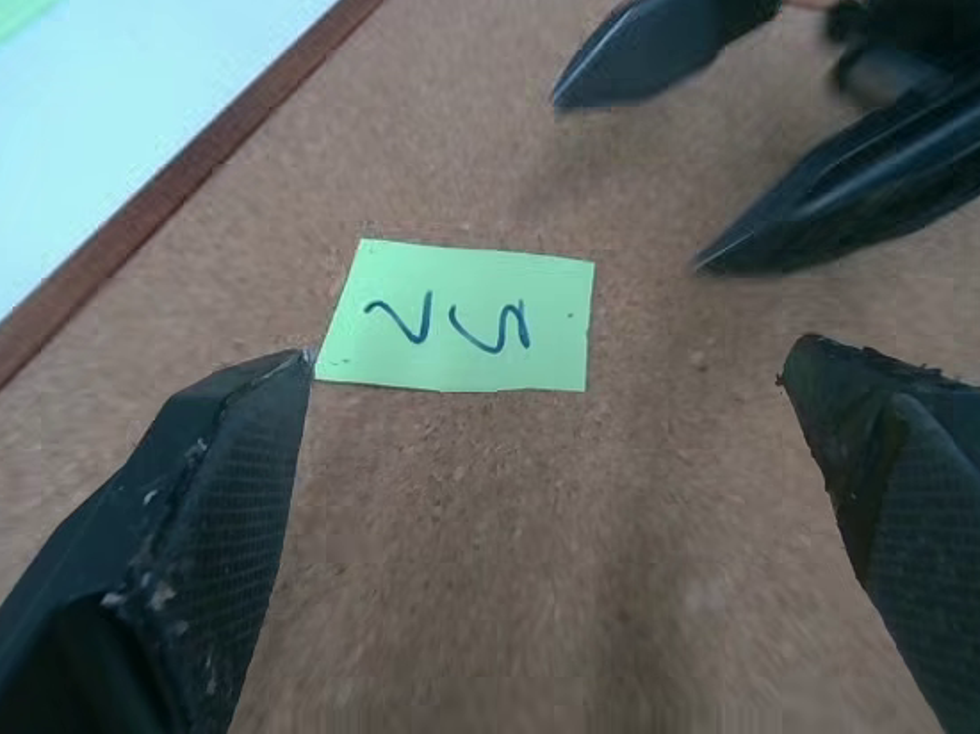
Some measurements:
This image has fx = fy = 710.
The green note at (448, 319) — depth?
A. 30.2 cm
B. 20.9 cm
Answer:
B
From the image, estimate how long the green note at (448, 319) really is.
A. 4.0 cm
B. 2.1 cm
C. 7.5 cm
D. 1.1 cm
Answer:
C
